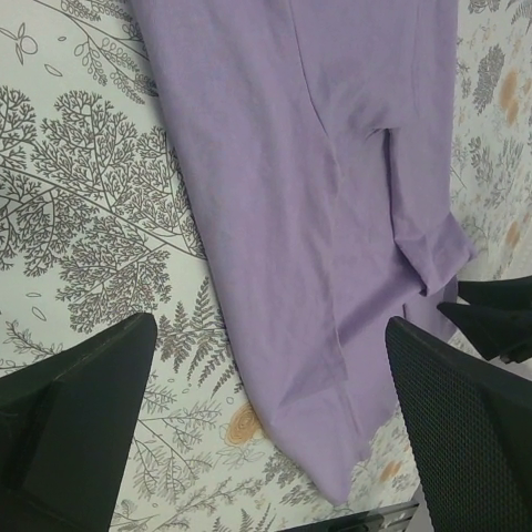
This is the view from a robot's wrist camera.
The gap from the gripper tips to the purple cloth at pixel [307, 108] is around 14.4 centimeters.
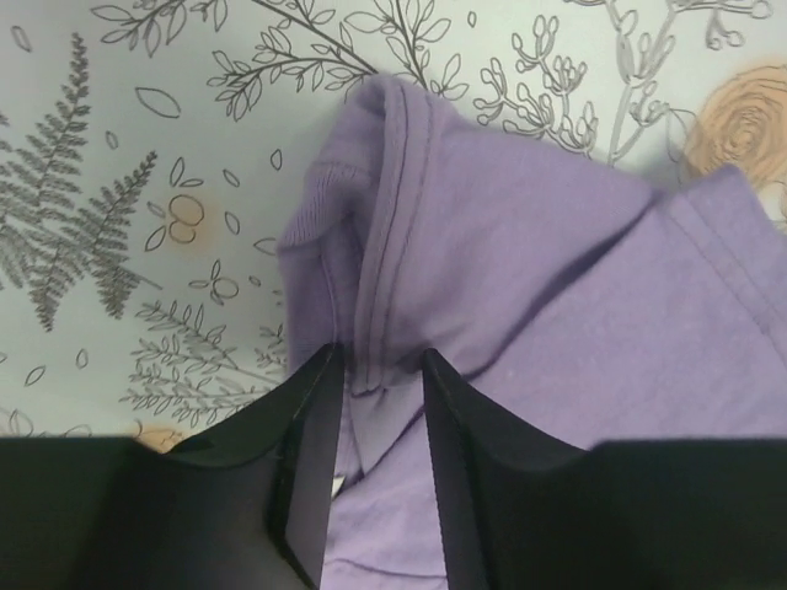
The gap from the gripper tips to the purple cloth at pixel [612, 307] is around 7.7 centimeters.
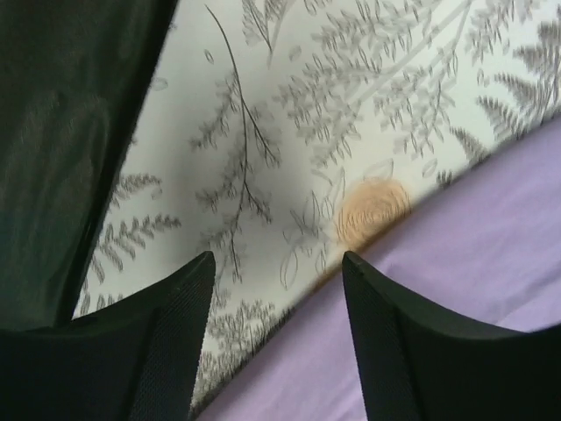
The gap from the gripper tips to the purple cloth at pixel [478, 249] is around 11.7 centimeters.
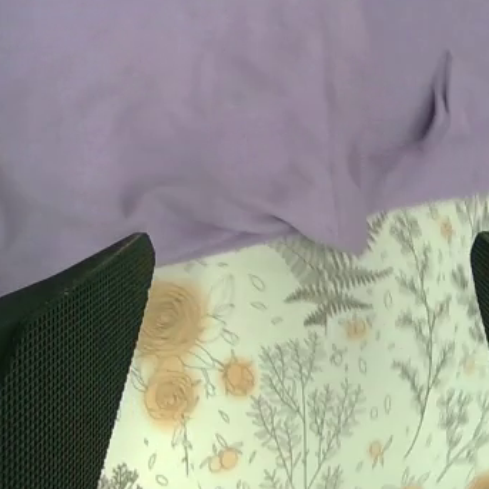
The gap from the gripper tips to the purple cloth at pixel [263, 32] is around 22.4 centimeters.
